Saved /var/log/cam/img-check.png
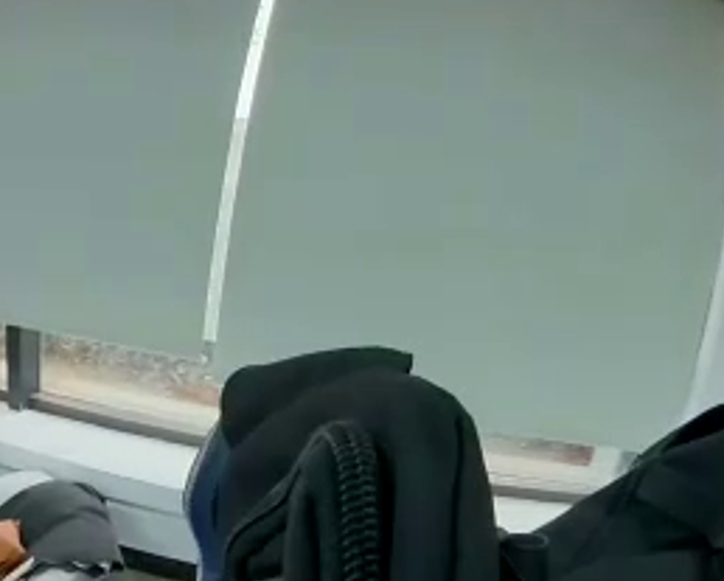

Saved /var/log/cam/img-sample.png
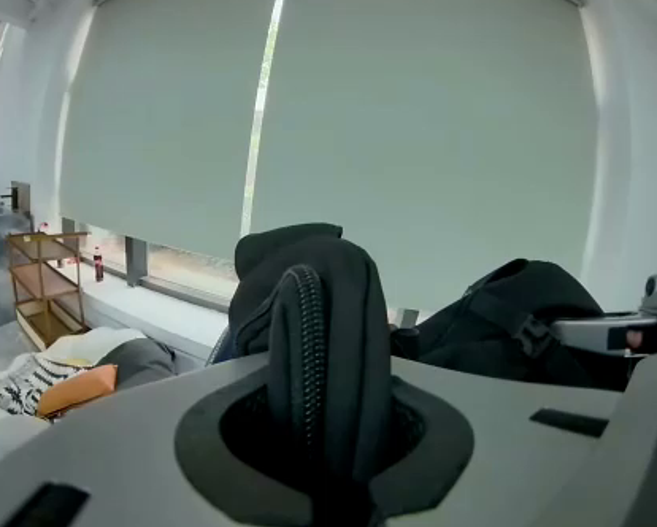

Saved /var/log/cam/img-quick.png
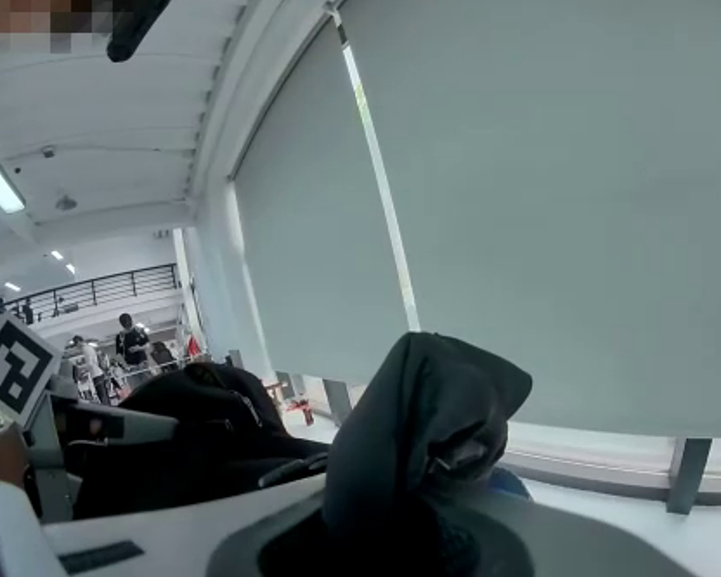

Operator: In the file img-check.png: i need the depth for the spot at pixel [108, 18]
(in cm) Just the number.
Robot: 126
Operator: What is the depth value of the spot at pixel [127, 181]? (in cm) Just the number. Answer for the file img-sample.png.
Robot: 104
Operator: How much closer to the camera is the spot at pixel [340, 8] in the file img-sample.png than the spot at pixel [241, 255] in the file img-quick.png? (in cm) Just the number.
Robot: 148
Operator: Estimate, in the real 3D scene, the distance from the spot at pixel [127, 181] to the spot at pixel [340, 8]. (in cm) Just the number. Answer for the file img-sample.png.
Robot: 144
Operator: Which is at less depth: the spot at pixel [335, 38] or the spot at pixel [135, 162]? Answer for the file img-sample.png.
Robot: spot at pixel [335, 38]
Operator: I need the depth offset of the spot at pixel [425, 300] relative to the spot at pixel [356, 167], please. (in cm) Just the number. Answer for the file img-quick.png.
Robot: -18
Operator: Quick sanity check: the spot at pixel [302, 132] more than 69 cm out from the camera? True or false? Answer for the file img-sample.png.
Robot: True
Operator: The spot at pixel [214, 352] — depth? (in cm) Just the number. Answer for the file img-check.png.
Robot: 130
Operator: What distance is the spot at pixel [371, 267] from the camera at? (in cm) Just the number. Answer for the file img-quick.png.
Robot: 101
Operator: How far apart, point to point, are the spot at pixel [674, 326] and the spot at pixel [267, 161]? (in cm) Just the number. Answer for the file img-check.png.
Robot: 150
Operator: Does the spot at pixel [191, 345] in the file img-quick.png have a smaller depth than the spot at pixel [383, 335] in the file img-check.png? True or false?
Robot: False
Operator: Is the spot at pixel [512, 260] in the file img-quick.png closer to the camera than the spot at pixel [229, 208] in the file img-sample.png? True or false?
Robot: True
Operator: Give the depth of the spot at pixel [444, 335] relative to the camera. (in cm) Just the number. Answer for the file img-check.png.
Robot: 131
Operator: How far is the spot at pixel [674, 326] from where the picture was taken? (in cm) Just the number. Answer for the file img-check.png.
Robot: 133
